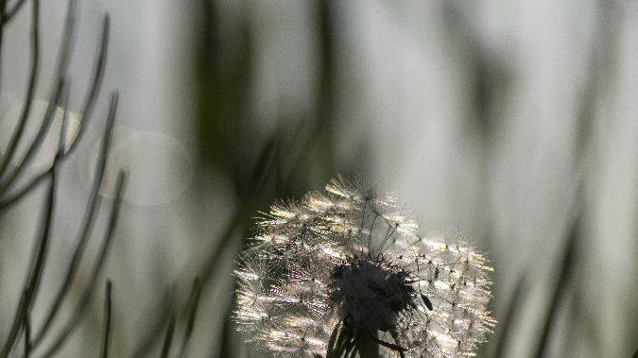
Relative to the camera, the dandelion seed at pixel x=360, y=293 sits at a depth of 201 mm.
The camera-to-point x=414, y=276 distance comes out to 210 mm.
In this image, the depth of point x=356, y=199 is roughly 224 mm.
